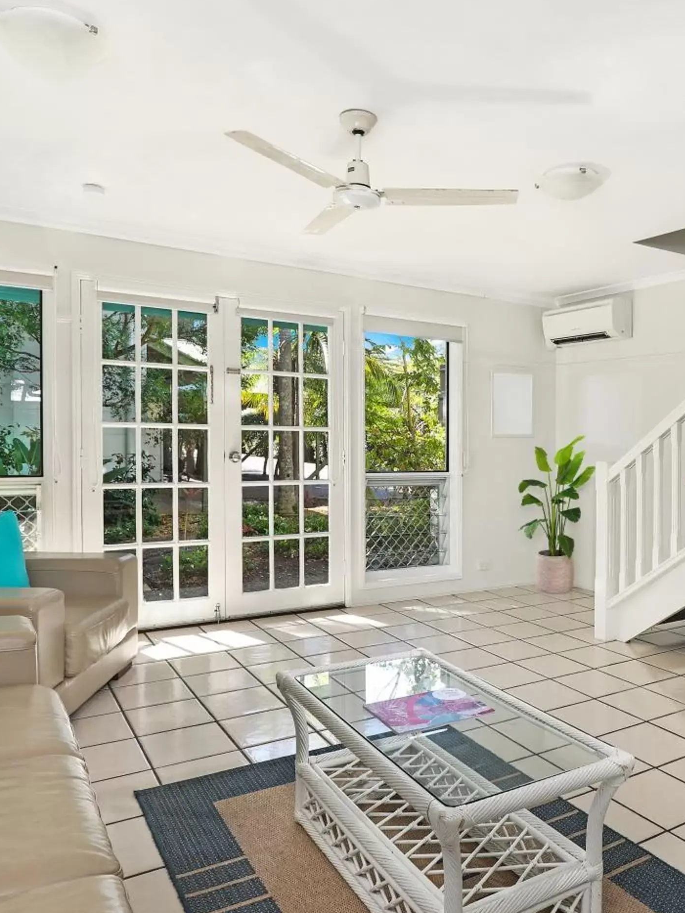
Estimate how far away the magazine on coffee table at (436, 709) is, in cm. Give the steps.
Edges: (365, 704), (492, 709)
Physical span ≈ 37.7 cm
Apparent span = √((492 - 365)² + (709 - 704)²) = 127 px
Focal length ≈ 740 px
Distance from the camera = focal length · physical span / apparent span = 740 · 37.7 / 127 = 219.7 cm
